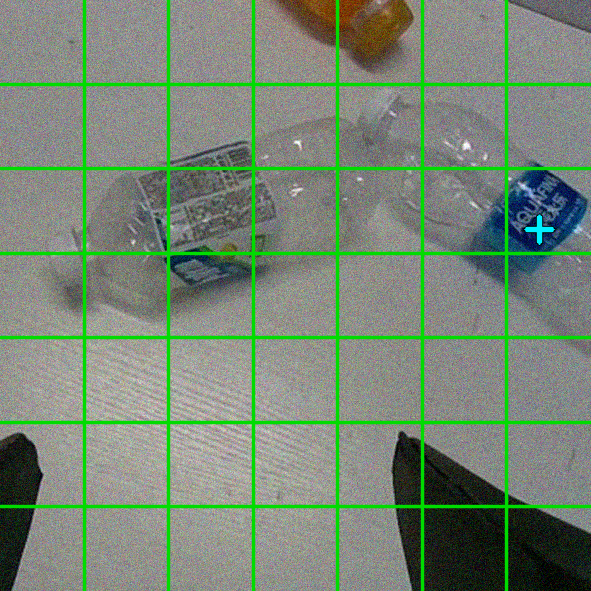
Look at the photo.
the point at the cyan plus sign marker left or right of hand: Right
